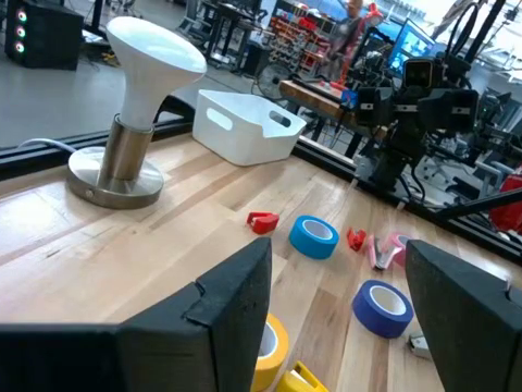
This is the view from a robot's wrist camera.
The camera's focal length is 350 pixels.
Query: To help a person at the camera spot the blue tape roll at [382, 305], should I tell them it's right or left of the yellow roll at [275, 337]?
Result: Right.
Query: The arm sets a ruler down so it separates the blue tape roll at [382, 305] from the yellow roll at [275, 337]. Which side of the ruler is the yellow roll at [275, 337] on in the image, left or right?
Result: Left.
